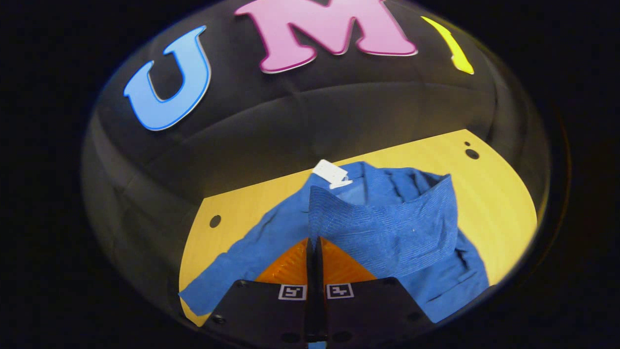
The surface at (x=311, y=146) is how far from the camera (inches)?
The distance between the lens and the surface at (x=311, y=146) is 17.7 in.
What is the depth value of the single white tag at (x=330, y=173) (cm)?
The camera sees the single white tag at (x=330, y=173) at a depth of 43.9 cm.
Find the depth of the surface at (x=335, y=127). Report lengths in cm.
From where the picture was taken, the surface at (x=335, y=127) is about 40.6 cm away.
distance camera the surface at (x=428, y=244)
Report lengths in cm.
The surface at (x=428, y=244) sits 18.8 cm from the camera.
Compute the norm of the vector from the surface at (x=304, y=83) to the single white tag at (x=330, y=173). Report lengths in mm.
Taking depth into account, the surface at (x=304, y=83) and the single white tag at (x=330, y=173) are 276 mm apart.
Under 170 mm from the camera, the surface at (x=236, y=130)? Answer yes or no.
No
